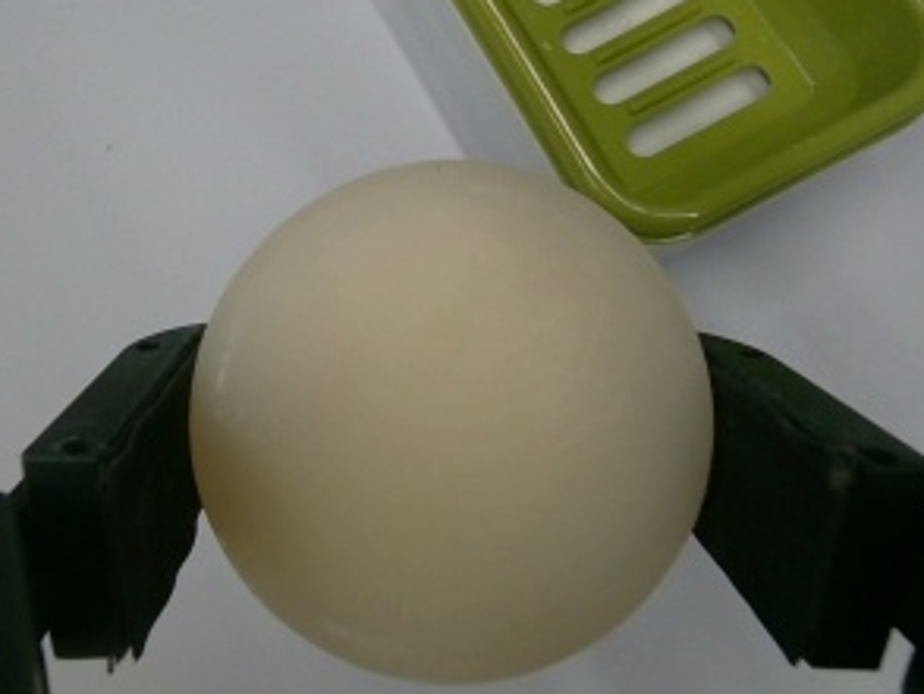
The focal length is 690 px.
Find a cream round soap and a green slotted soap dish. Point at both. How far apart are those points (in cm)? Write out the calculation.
Cream round soap: pixel (451, 409), depth ≈ 7.5 cm
Green slotted soap dish: pixel (711, 61), depth ≈ 18.6 cm
Difference in the image plane ≈ 11.7 cm
Depth difference = 18.6 − 7.5 = 11.1 cm
Distance = √(difference in the image plane² + depth difference²) = √(11.7² + 11.1²) = 16.1 cm
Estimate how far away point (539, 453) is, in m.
0.07
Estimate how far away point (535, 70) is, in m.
0.16
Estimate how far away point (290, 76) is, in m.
0.21
